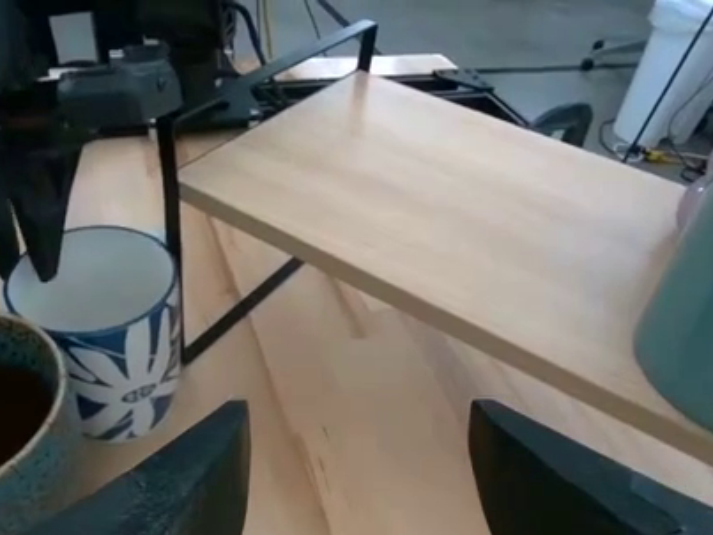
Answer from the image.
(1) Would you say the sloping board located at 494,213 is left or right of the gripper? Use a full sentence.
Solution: Relative to the end effector, the sloping board located at 494,213 falls on the right.
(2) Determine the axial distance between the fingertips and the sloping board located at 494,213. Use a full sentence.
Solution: Along where the gripper points, the separation between its tips and the sloping board located at 494,213 is 20.8 cm.
